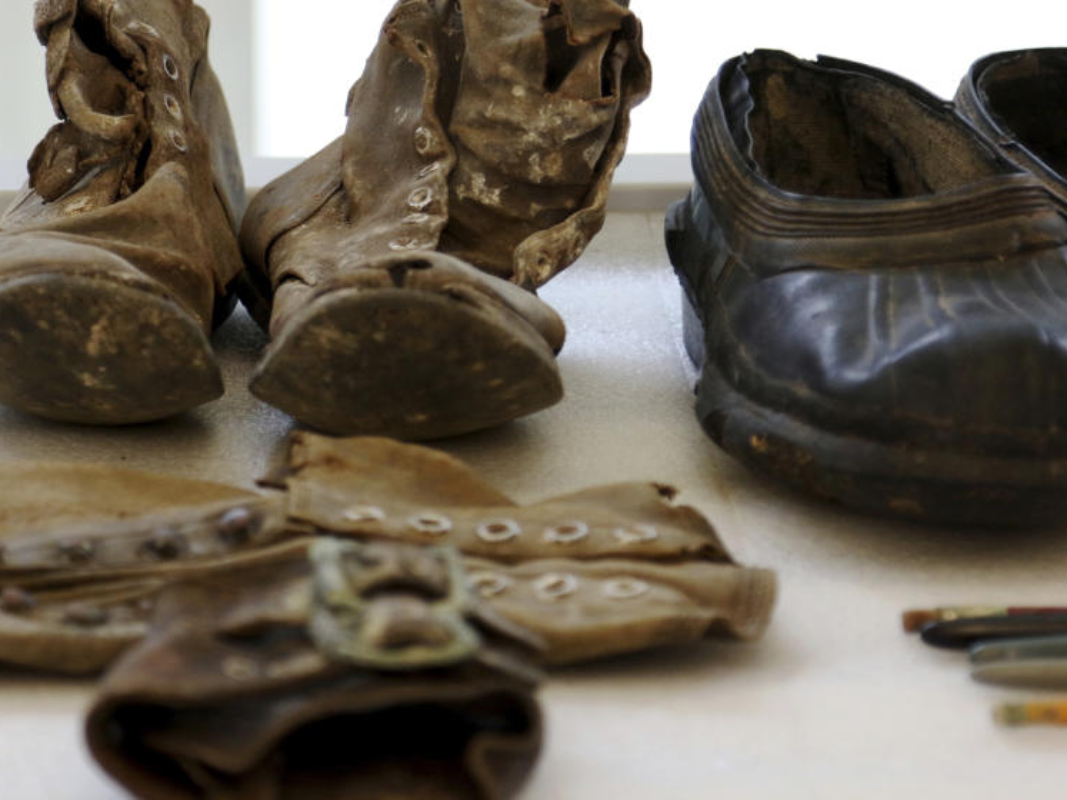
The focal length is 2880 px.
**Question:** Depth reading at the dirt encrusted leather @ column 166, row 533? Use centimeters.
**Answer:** 81.7 cm

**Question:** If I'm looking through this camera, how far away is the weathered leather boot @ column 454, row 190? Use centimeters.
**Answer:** 102.0 cm

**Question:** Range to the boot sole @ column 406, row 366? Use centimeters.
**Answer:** 90.1 cm

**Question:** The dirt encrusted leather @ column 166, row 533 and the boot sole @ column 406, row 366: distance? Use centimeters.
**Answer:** 11.8 cm

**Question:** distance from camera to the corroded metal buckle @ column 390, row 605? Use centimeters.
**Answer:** 71.2 cm

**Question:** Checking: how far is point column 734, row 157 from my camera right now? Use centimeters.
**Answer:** 97.6 cm

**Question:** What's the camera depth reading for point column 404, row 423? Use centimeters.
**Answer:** 92.6 cm

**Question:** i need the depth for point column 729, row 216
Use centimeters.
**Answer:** 97.1 cm

